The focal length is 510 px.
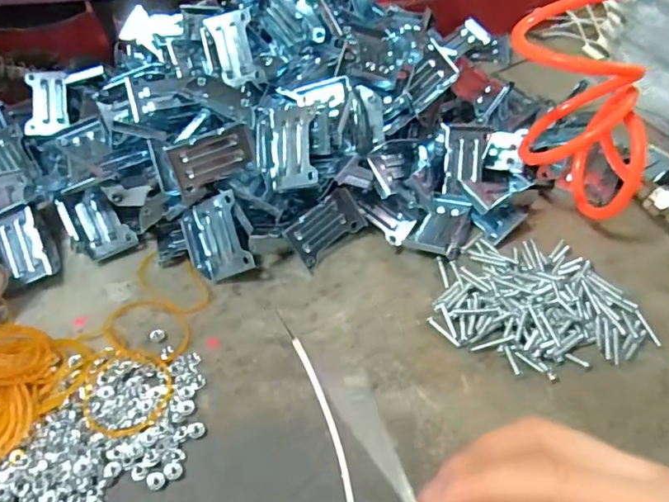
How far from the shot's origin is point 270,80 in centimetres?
40.2

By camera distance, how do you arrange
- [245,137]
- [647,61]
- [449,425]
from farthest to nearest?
[647,61], [245,137], [449,425]

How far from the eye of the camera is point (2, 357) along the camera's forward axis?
30.7 cm

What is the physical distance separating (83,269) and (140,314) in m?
0.067

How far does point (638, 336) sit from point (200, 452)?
11.40 inches

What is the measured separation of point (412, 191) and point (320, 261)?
0.301 feet

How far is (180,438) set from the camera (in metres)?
0.293

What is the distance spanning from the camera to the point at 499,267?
38.1 centimetres

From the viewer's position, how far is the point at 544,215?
426 millimetres

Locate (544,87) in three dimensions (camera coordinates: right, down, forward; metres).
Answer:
(0.215, -0.167, 0.540)

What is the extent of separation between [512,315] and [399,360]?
0.081 meters

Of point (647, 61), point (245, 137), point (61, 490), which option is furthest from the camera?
point (647, 61)

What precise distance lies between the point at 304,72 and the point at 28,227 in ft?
0.810

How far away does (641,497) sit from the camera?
16.1cm

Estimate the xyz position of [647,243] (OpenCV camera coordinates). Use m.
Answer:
(0.243, -0.006, 0.415)

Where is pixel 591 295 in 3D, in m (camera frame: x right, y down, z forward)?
(0.177, 0.031, 0.367)

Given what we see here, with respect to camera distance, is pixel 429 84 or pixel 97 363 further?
pixel 429 84

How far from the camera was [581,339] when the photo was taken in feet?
1.134

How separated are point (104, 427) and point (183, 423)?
1.75 inches

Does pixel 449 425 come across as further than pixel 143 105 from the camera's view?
No

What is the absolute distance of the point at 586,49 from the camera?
590 millimetres

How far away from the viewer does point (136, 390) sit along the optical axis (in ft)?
1.013

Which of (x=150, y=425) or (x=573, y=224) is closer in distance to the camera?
(x=150, y=425)
